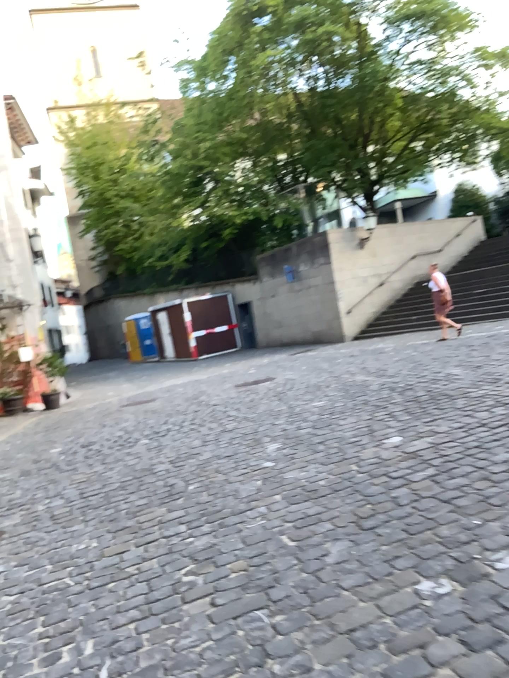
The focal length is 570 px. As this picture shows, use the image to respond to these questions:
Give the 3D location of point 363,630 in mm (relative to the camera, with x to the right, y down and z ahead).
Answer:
(407, 1107, 2102)

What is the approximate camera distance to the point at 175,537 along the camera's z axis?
3.32 meters

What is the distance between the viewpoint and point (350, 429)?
4.98 m

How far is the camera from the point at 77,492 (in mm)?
4715

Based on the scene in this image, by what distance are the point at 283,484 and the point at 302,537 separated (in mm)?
904

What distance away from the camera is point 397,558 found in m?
2.55

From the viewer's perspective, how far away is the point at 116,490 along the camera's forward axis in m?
4.54

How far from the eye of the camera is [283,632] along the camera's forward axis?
2.19m

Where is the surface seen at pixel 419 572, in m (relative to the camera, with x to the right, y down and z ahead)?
(0.70, 1.02, 2.40)

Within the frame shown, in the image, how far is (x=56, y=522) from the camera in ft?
13.5

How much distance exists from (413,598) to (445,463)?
1538 mm

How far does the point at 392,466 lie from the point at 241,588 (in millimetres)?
1581

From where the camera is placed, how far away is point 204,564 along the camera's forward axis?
2893 millimetres

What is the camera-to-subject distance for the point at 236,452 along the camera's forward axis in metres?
4.94

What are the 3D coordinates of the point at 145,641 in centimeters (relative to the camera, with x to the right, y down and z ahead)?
(-44, 127, 233)
